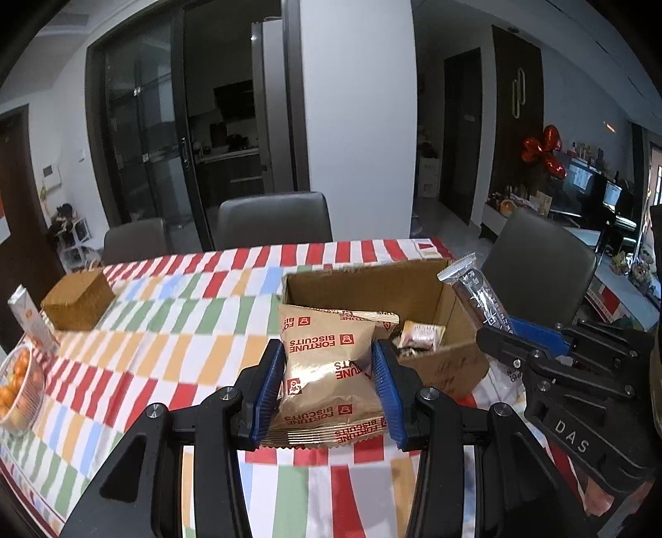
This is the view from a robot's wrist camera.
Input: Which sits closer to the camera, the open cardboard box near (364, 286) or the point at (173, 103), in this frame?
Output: the open cardboard box near (364, 286)
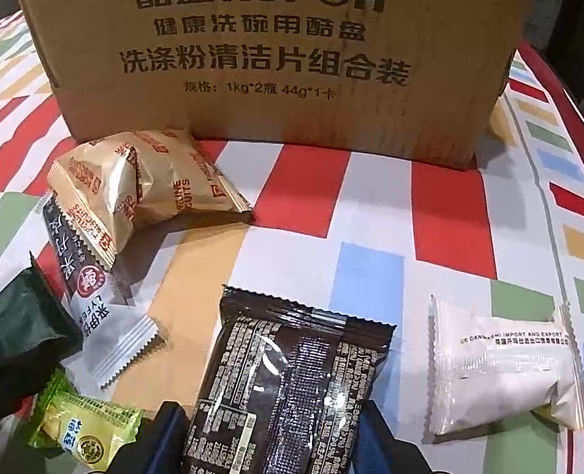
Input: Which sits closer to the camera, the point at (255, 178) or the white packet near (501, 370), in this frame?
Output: the white packet near (501, 370)
